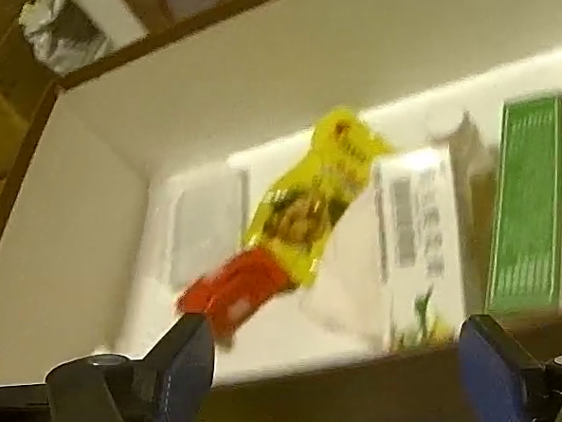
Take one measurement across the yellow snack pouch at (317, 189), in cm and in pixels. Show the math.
Actual size ≈ 10.0 cm
Edge pixels: (275, 258), (361, 120)
Size in the image = √((361 − 275)² + (258 − 120)²) = 163 px
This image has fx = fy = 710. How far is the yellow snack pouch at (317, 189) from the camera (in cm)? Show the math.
Depth = focal length × actual size / size in the image = 710 × 10.0 / 163 = 43.6 cm
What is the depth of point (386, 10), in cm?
40.5
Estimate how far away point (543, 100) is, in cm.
32.6
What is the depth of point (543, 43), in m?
0.42
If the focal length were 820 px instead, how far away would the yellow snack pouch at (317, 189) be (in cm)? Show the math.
Depth = focal length × actual size / size in the image = 820 × 10.0 / 163 = 50.3 cm
